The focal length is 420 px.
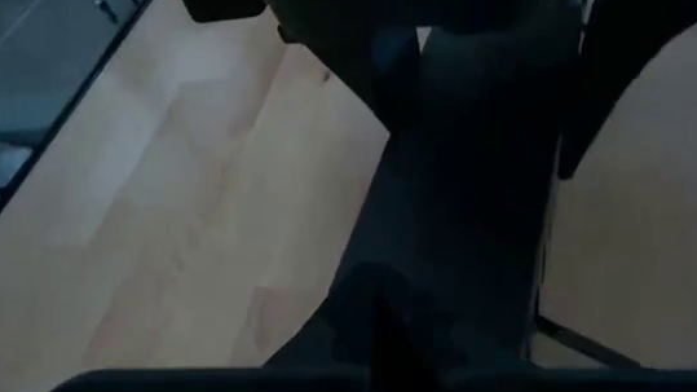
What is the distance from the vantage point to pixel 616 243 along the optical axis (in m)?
0.138

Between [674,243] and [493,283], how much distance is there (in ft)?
0.249

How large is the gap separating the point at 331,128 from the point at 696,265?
15.0cm

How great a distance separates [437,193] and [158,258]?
0.147m

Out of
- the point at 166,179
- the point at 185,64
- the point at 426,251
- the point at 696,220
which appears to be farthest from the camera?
the point at 185,64

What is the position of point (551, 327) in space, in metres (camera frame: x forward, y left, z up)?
(0.131, -0.063, -0.041)

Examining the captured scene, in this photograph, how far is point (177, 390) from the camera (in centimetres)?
3.4

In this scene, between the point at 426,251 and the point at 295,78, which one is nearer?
the point at 426,251

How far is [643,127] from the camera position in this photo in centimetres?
15.9

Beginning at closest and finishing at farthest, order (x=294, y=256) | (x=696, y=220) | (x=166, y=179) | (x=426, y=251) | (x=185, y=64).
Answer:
(x=426, y=251) → (x=696, y=220) → (x=294, y=256) → (x=166, y=179) → (x=185, y=64)

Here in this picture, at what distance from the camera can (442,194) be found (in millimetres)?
115

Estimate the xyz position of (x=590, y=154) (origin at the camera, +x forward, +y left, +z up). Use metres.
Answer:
(0.160, -0.090, 0.015)

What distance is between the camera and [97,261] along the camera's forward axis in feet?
0.697

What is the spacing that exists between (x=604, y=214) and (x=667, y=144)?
36mm

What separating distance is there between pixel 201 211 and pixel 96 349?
78mm

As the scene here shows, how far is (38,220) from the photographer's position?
0.250 meters

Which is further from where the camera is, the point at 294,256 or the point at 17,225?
the point at 17,225

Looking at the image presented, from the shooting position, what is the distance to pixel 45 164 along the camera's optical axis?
0.938 ft

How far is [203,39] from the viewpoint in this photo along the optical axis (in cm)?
30.6

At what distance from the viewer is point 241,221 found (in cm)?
19.5

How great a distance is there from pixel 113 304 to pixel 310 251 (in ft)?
0.337

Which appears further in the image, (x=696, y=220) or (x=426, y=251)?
(x=696, y=220)

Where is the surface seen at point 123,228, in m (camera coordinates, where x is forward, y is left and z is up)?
(0.220, 0.122, -0.017)
